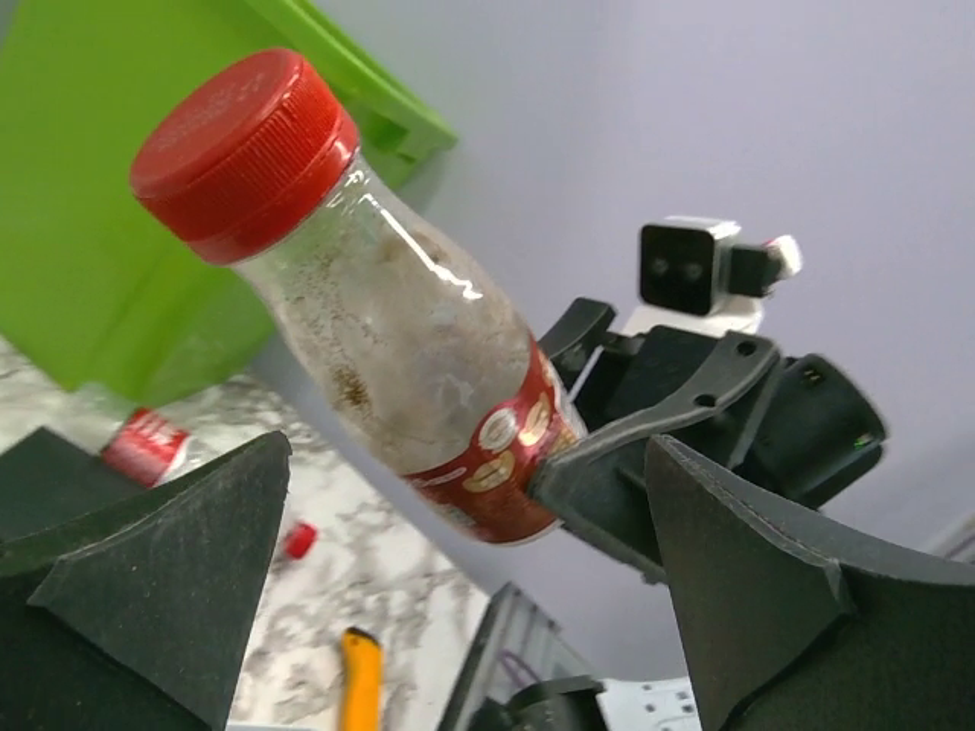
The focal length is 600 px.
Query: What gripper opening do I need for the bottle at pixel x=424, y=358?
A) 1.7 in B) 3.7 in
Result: A
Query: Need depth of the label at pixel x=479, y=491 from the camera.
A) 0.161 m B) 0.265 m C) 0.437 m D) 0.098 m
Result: A
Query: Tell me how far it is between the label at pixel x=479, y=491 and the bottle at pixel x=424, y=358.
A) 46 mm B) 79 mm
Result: A
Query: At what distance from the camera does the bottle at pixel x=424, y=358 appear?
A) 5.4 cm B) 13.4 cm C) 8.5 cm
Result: B
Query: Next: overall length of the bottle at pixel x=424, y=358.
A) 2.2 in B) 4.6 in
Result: B
